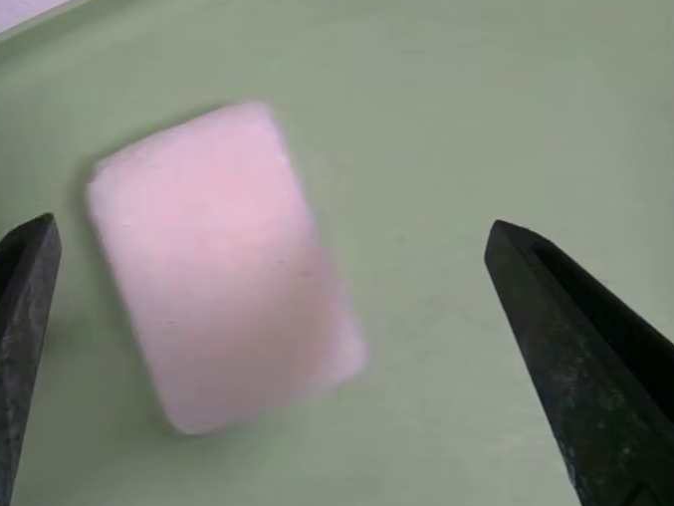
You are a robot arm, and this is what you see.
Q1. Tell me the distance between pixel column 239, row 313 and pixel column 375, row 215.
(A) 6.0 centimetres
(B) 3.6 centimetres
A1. A

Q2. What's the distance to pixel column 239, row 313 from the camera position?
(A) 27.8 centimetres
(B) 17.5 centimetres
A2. B

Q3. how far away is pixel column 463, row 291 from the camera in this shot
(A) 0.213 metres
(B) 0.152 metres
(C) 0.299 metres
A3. A

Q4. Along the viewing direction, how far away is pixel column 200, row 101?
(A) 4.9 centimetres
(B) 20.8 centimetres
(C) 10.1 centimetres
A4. B

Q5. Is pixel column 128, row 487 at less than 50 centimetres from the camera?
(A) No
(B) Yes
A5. B

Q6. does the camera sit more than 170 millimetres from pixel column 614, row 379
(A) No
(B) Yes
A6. A

